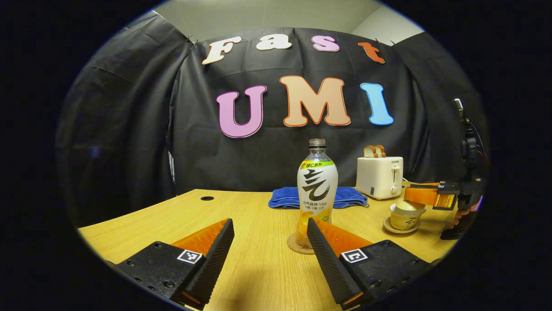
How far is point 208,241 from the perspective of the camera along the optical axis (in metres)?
0.090

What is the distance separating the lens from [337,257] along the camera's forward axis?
67 mm

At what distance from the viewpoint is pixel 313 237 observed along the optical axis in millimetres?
117

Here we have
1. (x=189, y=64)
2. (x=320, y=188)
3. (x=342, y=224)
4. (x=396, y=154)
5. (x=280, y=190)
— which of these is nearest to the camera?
(x=320, y=188)

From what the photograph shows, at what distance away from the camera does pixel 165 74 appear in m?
0.599

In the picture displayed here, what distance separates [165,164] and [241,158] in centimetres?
45.4

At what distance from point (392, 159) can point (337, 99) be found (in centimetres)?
46.7

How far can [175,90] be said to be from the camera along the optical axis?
69.8 cm

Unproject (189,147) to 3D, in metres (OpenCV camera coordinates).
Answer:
(-0.488, -0.050, 0.725)

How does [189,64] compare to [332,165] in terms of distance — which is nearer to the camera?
[332,165]

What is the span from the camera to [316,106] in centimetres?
69.8

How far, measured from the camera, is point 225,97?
0.785 m

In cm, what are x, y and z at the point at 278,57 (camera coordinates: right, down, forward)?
(1.7, -68.8, 72.0)

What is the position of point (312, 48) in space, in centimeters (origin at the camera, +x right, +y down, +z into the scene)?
(24.2, -79.3, 70.5)

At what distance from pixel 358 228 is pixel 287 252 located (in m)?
0.181

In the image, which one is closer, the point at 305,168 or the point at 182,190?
the point at 305,168

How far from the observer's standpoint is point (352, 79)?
0.687 meters

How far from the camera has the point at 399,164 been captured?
1.294ft

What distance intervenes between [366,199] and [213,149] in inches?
31.43

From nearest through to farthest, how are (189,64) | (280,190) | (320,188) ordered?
(320,188) → (280,190) → (189,64)

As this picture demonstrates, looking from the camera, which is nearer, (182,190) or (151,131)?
(151,131)

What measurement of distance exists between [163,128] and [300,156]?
800 millimetres

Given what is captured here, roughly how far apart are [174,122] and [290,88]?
68.9cm
